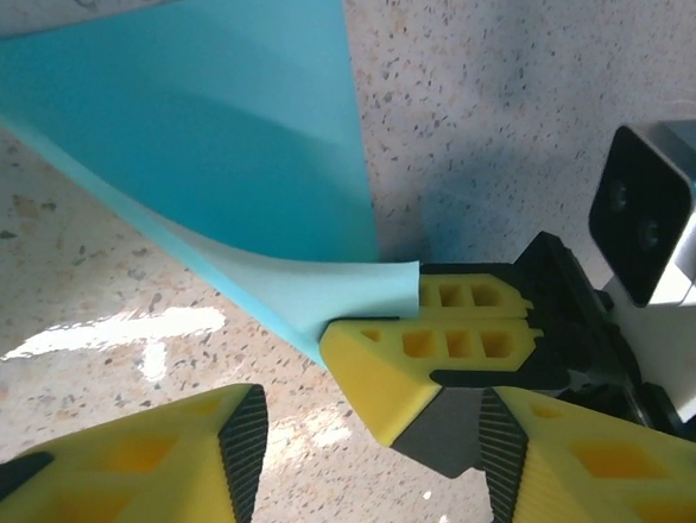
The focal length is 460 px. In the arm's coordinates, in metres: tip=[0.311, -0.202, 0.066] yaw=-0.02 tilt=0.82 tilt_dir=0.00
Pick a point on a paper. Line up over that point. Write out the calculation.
Paper: pixel (209, 104)
Where the gripper would land: (231, 302)
Offset right in the picture ≈ 0.003 m
Offset up in the picture ≈ 0.052 m
Picture right, in the arm's axes = (cos(yaw), sin(yaw)) = (cos(-0.02), sin(-0.02)) = (1.000, -0.020)
Picture up, in the arm's axes = (-sin(yaw), cos(yaw)) = (0.020, 1.000)
Move = offset right · picture right + offset up · picture up = 0.003 · (1.000, -0.020) + 0.052 · (0.020, 1.000) = (0.004, 0.052) m
Target = tip + move = (0.311, -0.202) + (0.004, 0.052) = (0.315, -0.150) m
Distance to move = √(0.004² + 0.052²) = 0.052 m
Lined up before moving (within 0.02 m)? 0.052 ≥ 0.02, so no
